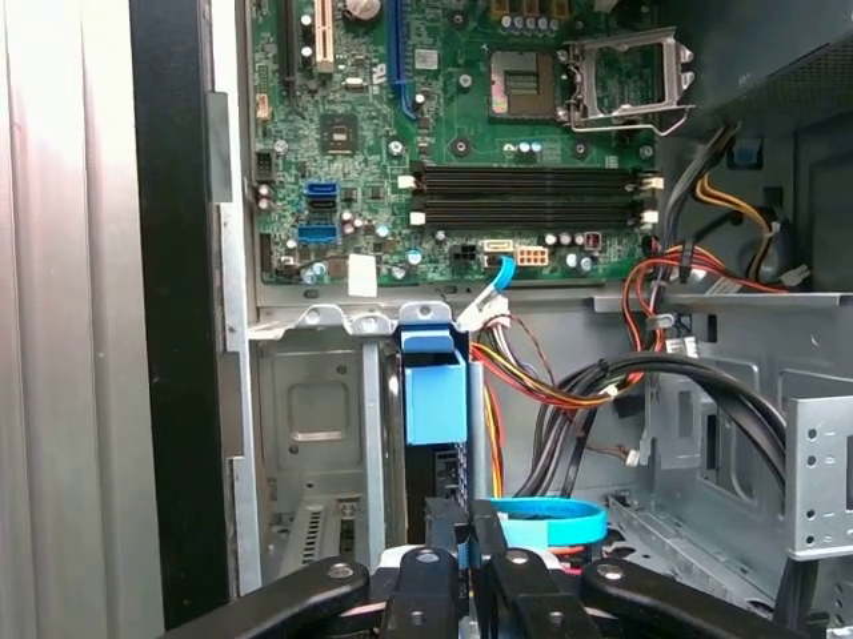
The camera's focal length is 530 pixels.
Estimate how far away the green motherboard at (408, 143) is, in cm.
33.0
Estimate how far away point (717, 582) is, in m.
0.243
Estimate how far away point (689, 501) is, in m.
0.318
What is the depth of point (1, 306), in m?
0.310
